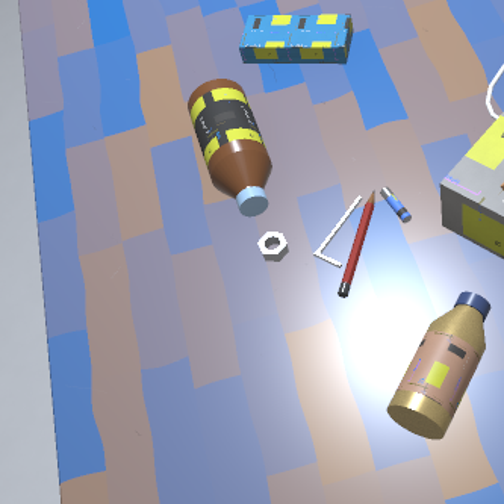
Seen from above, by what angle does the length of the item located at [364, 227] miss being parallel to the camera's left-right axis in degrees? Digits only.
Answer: 72
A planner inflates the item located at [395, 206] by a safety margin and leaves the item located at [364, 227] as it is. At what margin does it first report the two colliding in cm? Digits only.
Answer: 0.5
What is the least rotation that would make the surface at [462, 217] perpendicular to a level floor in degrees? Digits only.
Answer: 0
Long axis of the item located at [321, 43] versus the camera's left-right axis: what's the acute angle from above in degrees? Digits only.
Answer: 12
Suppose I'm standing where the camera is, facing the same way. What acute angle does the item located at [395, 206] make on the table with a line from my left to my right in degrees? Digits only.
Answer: 64
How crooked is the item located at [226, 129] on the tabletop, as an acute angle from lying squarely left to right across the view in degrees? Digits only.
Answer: 75
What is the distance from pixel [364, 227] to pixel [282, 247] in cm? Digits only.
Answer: 8.3
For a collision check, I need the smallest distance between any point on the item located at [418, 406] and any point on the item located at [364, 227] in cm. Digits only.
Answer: 9.3
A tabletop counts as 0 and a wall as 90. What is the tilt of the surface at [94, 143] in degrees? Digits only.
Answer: 0
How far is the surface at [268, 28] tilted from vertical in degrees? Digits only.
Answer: 90
